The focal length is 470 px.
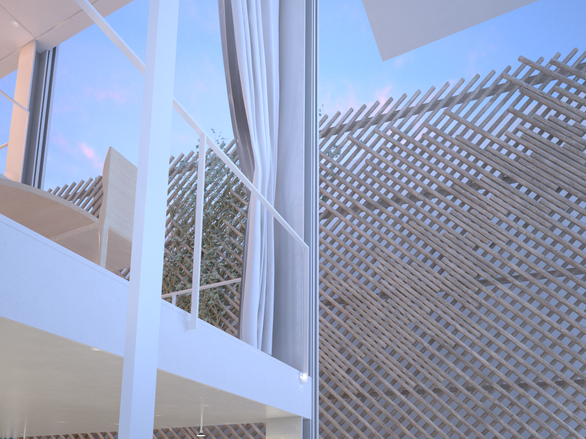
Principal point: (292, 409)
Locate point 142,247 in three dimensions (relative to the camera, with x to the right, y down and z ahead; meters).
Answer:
(-0.08, -0.09, 0.25)

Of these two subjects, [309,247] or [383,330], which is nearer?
[309,247]

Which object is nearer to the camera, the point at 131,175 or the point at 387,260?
the point at 131,175

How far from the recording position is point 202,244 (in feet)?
13.8

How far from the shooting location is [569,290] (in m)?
3.13

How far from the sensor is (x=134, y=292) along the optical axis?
0.82 ft

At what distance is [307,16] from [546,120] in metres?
2.18

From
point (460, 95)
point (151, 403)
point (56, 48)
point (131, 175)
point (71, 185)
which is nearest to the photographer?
point (151, 403)

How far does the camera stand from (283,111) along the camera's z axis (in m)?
1.98

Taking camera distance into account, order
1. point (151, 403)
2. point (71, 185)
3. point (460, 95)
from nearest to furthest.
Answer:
point (151, 403), point (460, 95), point (71, 185)

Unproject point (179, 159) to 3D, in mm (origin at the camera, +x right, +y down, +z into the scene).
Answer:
(-1101, -2420, 4563)

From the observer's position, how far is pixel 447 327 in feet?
11.2

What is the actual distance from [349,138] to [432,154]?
0.72m

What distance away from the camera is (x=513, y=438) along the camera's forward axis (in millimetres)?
3153

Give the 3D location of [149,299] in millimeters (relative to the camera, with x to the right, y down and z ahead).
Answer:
(-78, -59, 254)

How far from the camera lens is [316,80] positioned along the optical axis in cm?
210

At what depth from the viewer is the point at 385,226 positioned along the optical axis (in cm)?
366

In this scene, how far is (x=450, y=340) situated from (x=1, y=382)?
2866mm

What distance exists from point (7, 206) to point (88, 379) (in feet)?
1.83

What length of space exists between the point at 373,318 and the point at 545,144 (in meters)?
1.70

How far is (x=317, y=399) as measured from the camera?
186 cm

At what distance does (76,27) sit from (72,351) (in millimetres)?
3079

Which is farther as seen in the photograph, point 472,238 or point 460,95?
point 460,95
